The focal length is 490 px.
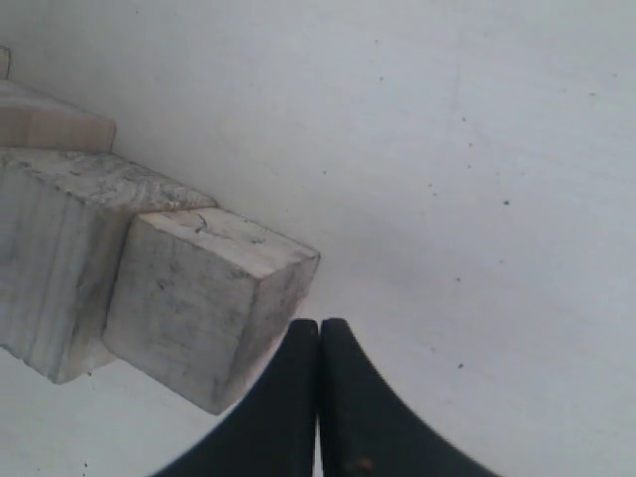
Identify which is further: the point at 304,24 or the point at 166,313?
the point at 304,24

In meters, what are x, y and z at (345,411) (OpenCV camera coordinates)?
(0.004, 0.030, 0.077)

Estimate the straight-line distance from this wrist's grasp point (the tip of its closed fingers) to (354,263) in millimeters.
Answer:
32

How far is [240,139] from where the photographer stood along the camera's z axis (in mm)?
155

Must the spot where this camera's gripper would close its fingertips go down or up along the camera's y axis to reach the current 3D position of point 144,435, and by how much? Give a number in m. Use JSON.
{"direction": "down", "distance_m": 0.048}

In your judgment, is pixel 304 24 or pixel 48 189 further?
pixel 304 24

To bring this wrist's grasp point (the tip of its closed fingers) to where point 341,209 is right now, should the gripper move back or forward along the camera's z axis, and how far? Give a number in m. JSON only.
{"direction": "forward", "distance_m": 0.023}

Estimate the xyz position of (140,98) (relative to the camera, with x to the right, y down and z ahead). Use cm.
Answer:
(-6.0, -4.1, 16.9)

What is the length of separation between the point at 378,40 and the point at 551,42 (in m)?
0.043

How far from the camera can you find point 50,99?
0.172 metres

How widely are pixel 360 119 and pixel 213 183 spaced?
2.11 inches

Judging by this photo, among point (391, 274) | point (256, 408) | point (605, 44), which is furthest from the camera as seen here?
point (391, 274)

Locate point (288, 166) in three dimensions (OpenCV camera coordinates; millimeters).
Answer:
(-9, -16, 149)

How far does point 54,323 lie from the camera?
0.123 metres

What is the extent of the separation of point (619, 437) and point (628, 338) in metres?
0.025

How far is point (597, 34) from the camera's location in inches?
4.50

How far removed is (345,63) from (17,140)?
97 millimetres

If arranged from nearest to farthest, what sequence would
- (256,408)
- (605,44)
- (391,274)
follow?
(256,408)
(605,44)
(391,274)

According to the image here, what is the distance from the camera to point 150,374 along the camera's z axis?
126 millimetres

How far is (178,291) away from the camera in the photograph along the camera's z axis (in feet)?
0.397

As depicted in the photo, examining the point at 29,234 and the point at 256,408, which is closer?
the point at 256,408

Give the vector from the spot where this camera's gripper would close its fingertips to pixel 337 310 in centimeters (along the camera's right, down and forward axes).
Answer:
(0.7, -0.5, 2.6)

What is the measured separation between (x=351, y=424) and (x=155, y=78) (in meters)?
0.135

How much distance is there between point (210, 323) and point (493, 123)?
0.283ft

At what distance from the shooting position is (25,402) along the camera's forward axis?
8.15 inches

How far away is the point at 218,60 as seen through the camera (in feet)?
0.510

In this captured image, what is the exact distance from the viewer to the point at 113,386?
0.609ft
